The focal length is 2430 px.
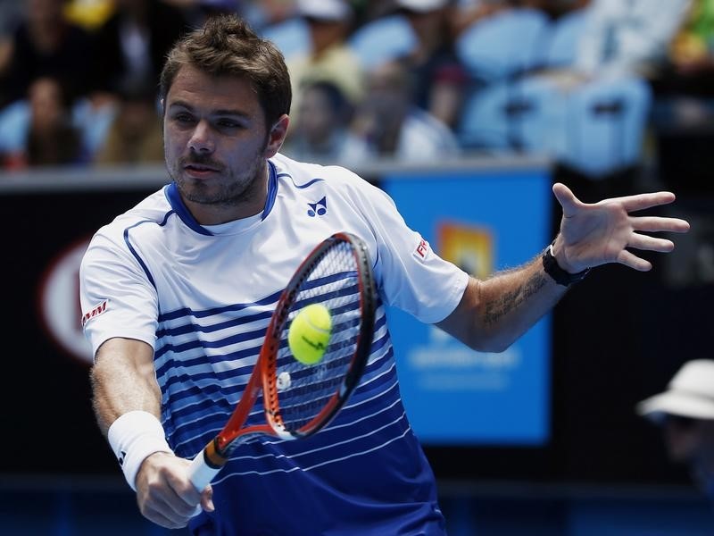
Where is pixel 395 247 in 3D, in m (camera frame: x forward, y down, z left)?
(7.28, -0.06, -0.12)

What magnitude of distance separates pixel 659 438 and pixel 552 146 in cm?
208

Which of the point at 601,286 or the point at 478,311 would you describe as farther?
the point at 601,286

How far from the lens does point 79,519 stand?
18.3 metres

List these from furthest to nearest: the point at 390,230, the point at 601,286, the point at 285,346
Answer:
the point at 601,286 → the point at 390,230 → the point at 285,346

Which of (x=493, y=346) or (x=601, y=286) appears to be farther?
(x=601, y=286)

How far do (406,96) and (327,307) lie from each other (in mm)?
10933

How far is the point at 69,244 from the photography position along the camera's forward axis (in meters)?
18.7

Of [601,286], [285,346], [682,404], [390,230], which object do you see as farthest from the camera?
[601,286]

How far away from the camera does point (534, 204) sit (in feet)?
53.7

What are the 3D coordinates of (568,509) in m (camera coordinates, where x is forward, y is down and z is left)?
(17.11, 1.70, -1.50)

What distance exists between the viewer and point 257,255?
6.95 metres

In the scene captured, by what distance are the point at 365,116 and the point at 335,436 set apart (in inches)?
408

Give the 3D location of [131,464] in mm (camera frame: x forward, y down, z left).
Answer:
(5641, 458, 524)

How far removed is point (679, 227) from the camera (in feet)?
22.8

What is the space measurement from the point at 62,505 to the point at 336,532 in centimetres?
1313

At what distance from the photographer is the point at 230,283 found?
688 cm

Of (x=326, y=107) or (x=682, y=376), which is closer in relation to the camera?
(x=682, y=376)

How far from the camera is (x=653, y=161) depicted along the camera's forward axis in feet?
53.1

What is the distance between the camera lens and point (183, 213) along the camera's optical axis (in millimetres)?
7004

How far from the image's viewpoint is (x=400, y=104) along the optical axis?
17000mm

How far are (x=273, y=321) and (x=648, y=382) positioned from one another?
33.6 ft

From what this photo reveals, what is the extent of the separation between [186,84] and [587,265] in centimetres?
133
